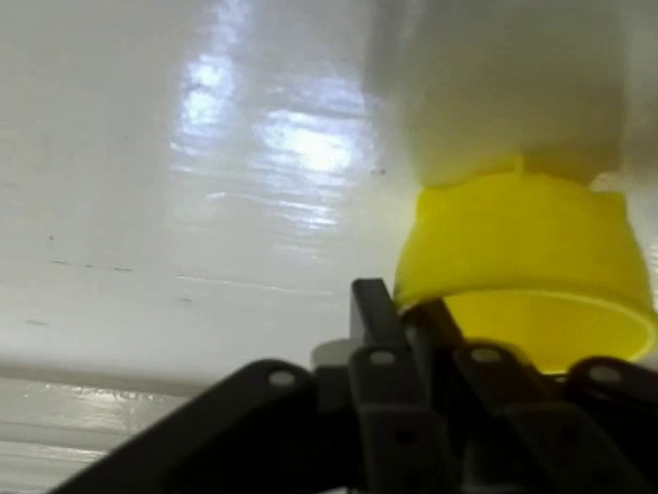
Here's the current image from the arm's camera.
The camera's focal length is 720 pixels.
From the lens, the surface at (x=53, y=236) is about 8.9 in away.
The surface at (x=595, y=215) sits 6.5 in from the camera.
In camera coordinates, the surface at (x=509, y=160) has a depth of 6.5 in.
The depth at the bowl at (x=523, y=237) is 6.3 in.
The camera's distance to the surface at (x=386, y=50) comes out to 5.1 in.
